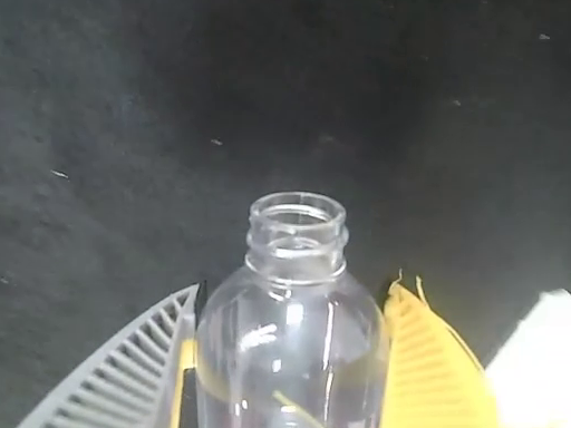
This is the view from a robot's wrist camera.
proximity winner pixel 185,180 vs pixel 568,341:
pixel 185,180
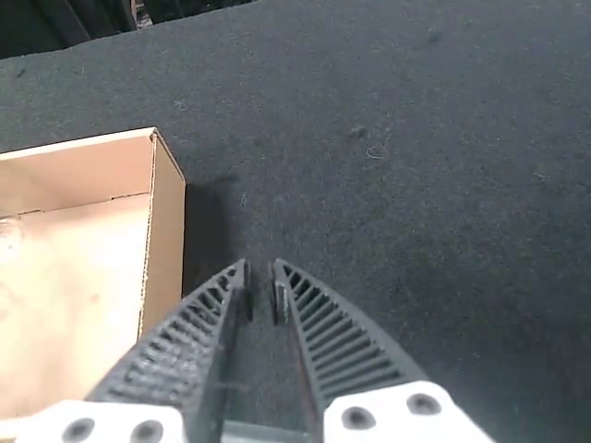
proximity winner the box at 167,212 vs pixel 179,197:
the box at 167,212
